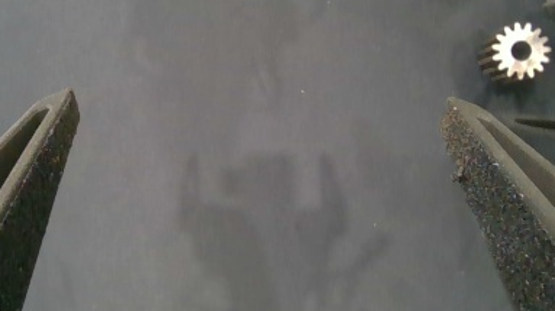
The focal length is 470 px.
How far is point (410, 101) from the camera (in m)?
0.379
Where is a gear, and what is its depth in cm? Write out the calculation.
Position in the image: (515, 52)
Opposite edges: (498, 35), (533, 77)
Span in the image = √((533 − 498)² + (77 − 35)²) = 55 px
Actual span ≈ 4.1 cm
Distance from the camera = focal length × actual span / span in the image = 470 × 4.1 / 55 = 35.0 cm
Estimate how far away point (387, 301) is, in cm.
37.6
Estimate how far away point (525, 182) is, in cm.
9.1
